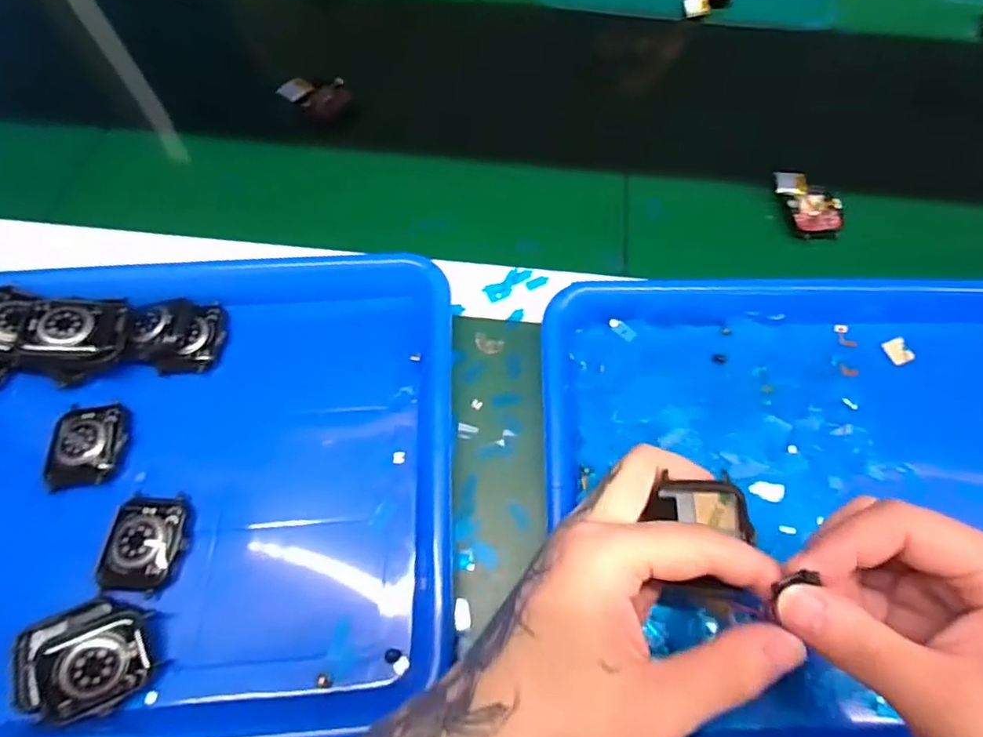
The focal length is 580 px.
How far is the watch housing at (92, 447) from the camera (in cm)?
32.4
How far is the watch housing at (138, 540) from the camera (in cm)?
29.6
